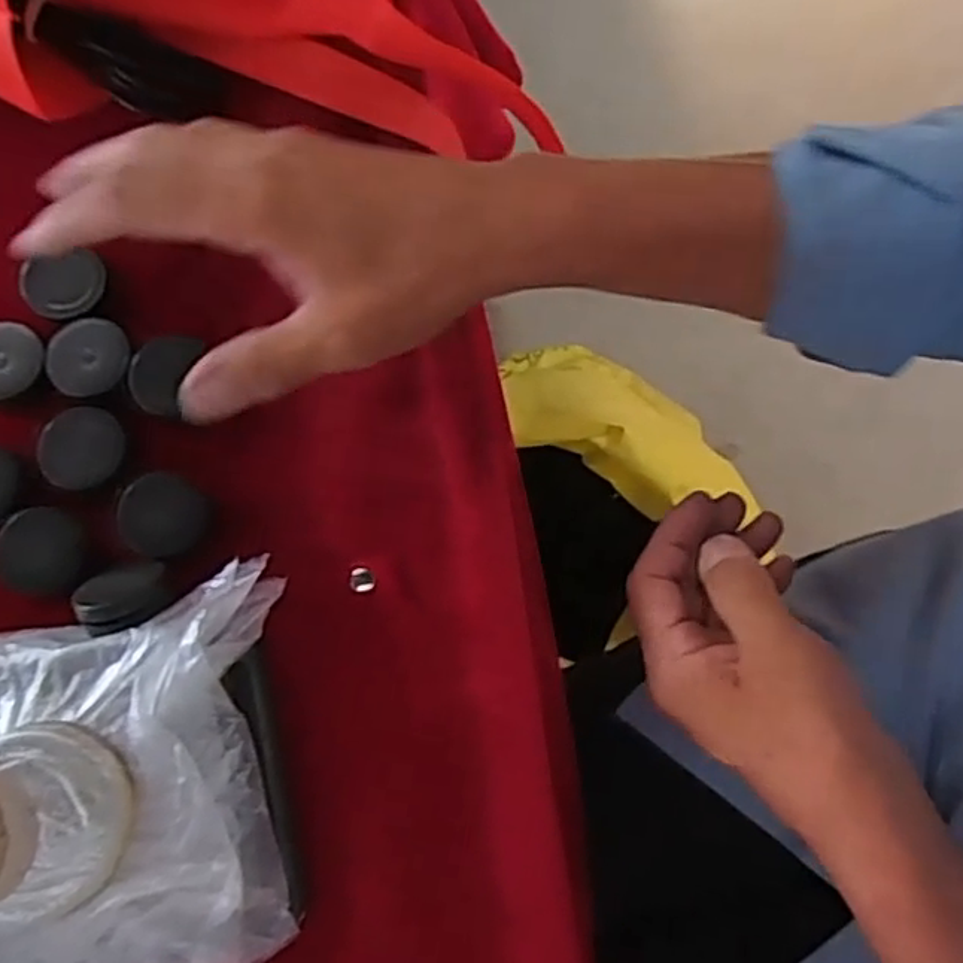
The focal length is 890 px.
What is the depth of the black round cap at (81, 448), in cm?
33.9
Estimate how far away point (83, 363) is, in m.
0.34
